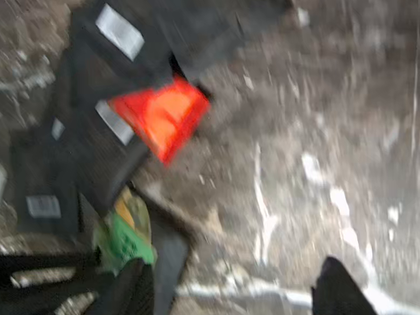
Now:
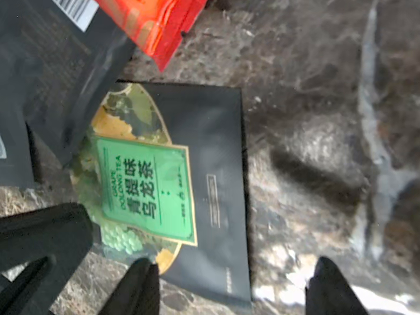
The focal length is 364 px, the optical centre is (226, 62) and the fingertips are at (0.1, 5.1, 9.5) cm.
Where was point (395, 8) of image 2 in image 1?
[265, 145]
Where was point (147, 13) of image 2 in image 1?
[160, 138]
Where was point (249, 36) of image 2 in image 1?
[207, 150]
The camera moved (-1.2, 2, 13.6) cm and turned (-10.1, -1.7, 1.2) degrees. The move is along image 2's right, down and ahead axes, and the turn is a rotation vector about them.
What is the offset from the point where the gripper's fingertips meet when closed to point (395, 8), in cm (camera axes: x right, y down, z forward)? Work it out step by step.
Match in image 1: (265, 145)
Lens distortion: small
Without the rotation = (265, 145) rotated by (10.1, 1.7, -1.2) degrees = (276, 79)
Parallax in x = 276 - 395 = -119 px
Pixels from centre = 276 - 226 = 50 px
Depth = (focal length × move right - pixels from centre × move ahead) / parallax = (364 × (-1.2) - 50 × 13.6) / (-119) = (-436.8 - 680) / (-119) = -1116.8 / (-119) = 9.4 cm
Right of the camera = (x - centre x) × depth / focal length = (395 - 226) × 9.4 / 364 = 4.4 cm
Down from the camera = (y - centre y) × depth / focal length = (8 - 62) × 9.4 / 364 = -1.4 cm
Offset = (right, down, depth) - fingertips = (4.4, -1.4, 9.4) - (0.1, 5.1, 9.5) = (4.3, -6.5, -0.1) cm
Between the fingers? no
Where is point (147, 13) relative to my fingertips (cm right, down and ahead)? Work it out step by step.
Match in image 1: (160, 138)
Lens distortion: small, but non-square pixels can throw off triangulation
Estimated depth ≈ 11.8 cm
Right of the camera = (x - centre x) × depth / focal length = (147 - 226) × 11.8 / 364 = -2.6 cm
Down from the camera = (y - centre y) × depth / focal length = (13 - 62) × 11.8 / 364 = -1.6 cm
Offset = (right, down, depth) - fingertips = (-2.6, -1.6, 11.8) - (0.1, 5.1, 9.5) = (-2.7, -6.7, 2.3) cm
Between the fingers? no
